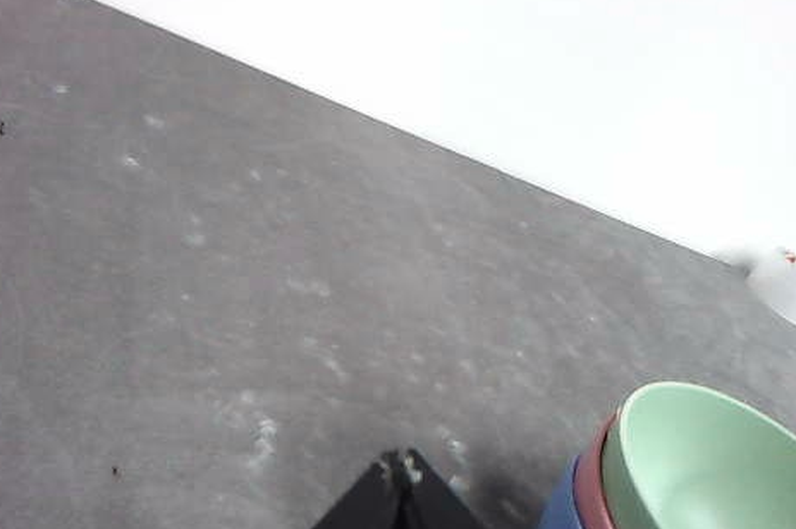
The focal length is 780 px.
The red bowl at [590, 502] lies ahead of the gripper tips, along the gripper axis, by 17 centimetres.
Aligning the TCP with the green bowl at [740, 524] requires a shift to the right.
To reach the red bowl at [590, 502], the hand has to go right.
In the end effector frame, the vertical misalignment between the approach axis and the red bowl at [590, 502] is 12 centimetres down.
